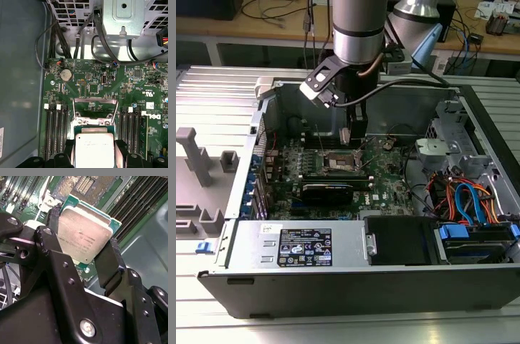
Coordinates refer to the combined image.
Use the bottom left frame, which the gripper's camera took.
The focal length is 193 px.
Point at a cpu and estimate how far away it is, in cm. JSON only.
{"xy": [84, 233], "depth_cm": 14.6}
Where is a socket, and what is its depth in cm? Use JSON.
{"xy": [90, 177], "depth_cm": 20.5}
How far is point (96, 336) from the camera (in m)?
0.06
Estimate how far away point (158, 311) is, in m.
0.11
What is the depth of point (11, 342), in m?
0.05
